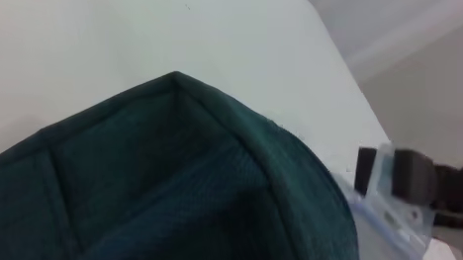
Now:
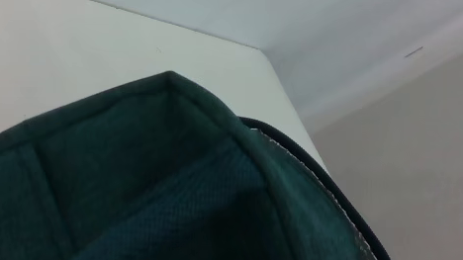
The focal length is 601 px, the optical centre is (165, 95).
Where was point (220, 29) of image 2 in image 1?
out of view
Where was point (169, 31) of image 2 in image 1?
out of view
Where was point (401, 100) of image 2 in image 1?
out of view
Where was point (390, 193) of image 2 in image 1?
[453, 135]
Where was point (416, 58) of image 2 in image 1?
out of view
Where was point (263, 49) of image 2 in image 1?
out of view
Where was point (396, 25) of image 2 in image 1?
out of view
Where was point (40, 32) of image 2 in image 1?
[62, 0]
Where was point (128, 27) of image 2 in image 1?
out of view
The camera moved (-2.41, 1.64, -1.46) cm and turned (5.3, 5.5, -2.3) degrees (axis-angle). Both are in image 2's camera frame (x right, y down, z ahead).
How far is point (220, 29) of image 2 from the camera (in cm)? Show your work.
Match in image 1: out of view, so can't triangulate
Estimated depth ≈ 78.2 cm
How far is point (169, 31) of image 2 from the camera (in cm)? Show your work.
Match in image 1: out of view, so can't triangulate
Estimated depth ≈ 69.6 cm
